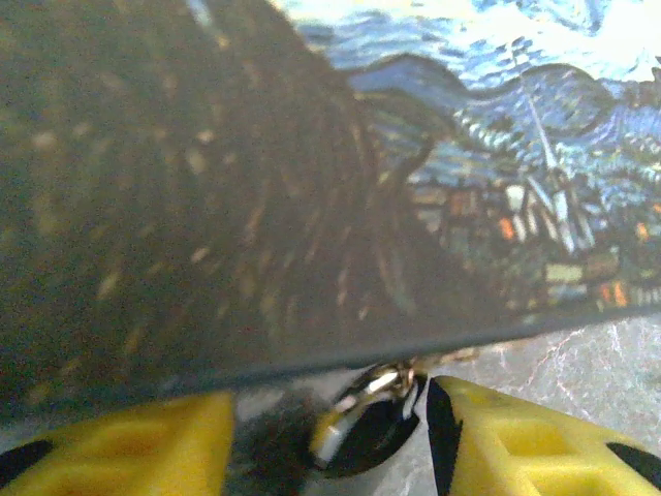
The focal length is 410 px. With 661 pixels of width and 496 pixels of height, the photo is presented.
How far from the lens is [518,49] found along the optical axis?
6.8cm

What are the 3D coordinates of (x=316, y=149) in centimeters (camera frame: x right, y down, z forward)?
(-0.1, -1.0, 4.1)

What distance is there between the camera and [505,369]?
0.147 m

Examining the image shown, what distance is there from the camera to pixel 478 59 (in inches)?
2.40

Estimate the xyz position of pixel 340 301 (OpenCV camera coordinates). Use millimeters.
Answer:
(1, 5, 38)

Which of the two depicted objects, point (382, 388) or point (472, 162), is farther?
point (382, 388)

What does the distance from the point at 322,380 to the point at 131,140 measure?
94 millimetres

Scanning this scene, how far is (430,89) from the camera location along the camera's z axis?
0.175 ft

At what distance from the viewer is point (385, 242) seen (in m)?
0.042

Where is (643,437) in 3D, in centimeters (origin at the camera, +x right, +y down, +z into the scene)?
(13.6, 8.1, 17.2)

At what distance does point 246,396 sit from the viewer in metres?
0.103

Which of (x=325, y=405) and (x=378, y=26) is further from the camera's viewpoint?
(x=325, y=405)

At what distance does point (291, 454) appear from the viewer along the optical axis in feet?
0.340

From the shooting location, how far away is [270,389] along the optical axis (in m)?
0.106

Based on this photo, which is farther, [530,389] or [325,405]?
[530,389]

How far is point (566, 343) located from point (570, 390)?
0.019 metres

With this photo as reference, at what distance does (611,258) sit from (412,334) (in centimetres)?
4.1

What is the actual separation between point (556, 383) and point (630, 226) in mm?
113

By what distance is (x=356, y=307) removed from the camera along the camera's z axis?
0.128 ft

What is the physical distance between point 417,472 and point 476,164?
3.97 inches

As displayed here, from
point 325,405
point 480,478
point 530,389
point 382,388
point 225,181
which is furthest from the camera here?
point 530,389

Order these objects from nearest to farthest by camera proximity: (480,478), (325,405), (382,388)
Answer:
(480,478) → (382,388) → (325,405)

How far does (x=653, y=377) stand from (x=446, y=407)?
17.7 centimetres
